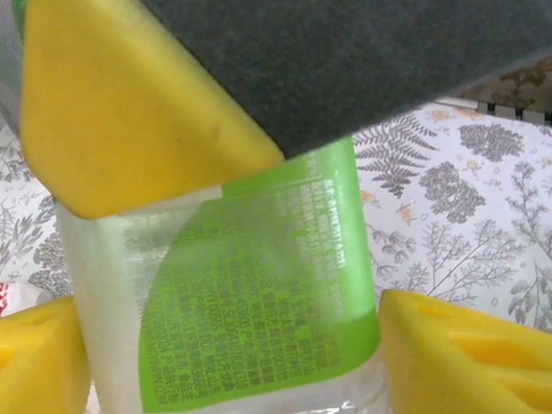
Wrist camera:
To aim the arm at the green label at (261, 301), jog it 0.4 cm right and 2.3 cm up.
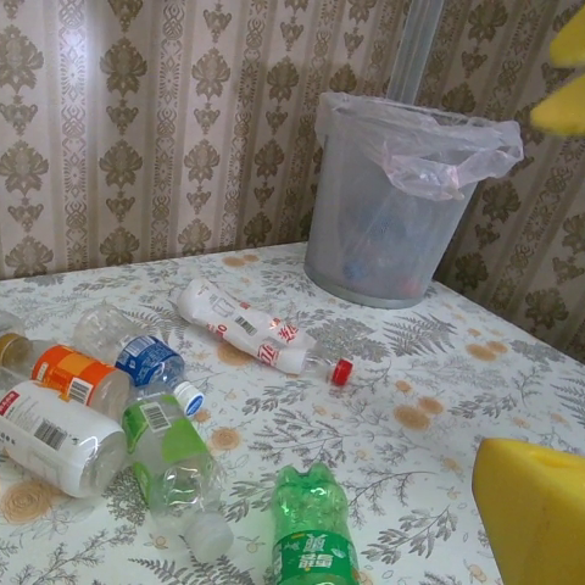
To aim the arm at the green bottle, jog it 5.9 cm right and 22.5 cm down.
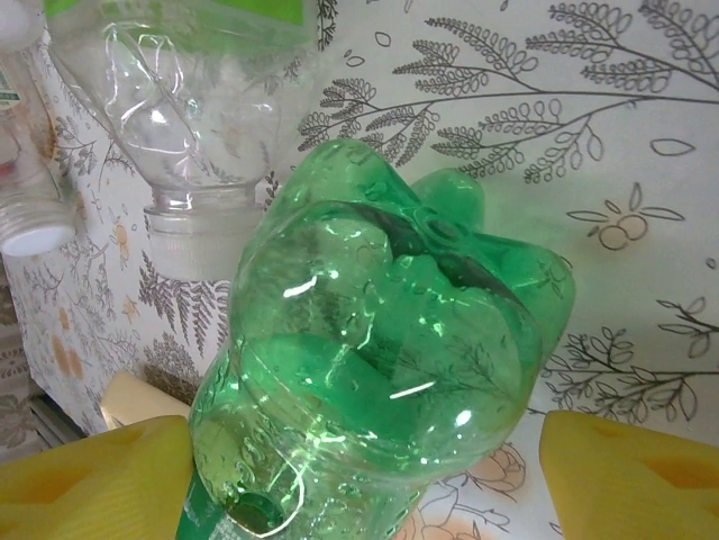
To aim the arm at the translucent green plastic bottle, jog it 0.4 cm right and 3.4 cm up.
